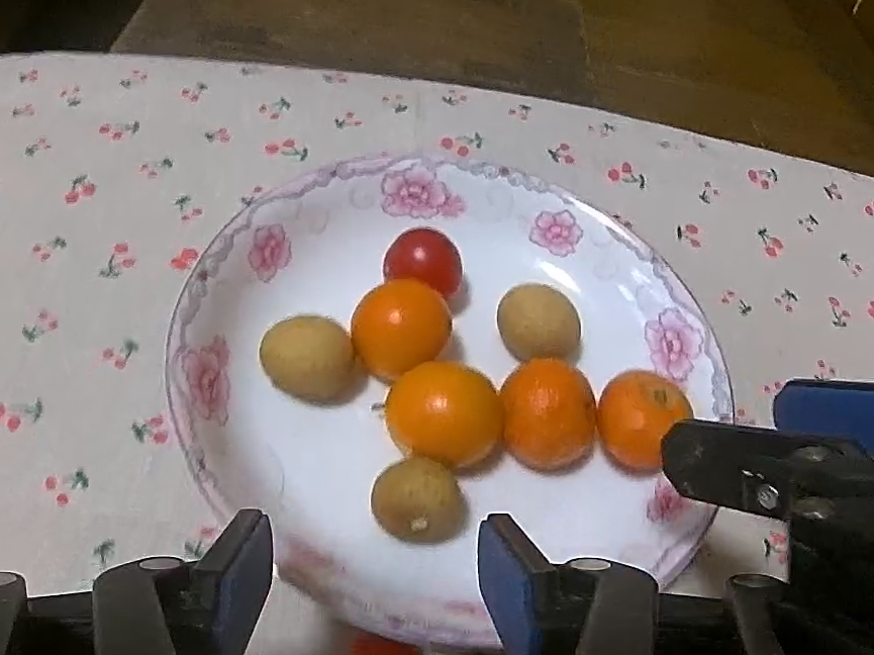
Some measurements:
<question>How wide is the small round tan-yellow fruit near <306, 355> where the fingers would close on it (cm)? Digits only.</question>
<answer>2.9</answer>
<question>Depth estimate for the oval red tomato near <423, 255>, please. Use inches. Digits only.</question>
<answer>10.2</answer>
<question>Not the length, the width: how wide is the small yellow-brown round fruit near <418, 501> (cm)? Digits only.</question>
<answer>2.5</answer>
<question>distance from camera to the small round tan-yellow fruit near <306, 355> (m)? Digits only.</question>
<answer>0.232</answer>
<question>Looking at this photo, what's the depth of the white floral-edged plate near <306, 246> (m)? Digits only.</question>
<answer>0.272</answer>
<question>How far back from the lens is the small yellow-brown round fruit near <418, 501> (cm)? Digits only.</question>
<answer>20.8</answer>
